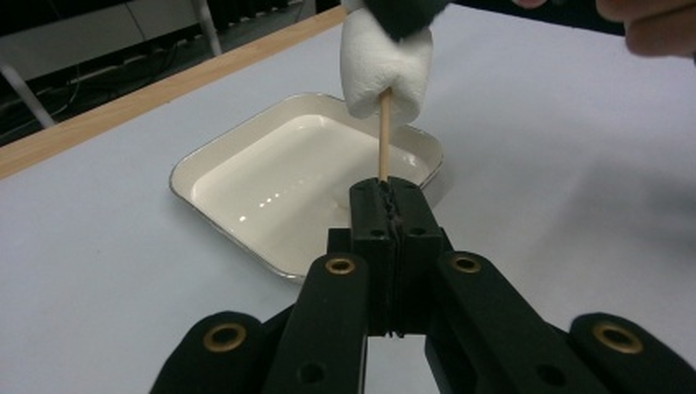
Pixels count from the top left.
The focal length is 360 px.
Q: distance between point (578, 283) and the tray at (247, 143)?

24.4 centimetres.

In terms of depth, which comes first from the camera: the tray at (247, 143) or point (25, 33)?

The tray at (247, 143).

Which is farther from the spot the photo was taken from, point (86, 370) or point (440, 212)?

Point (440, 212).

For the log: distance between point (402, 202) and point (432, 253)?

1.9 centimetres.

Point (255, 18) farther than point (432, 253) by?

213.0 centimetres.

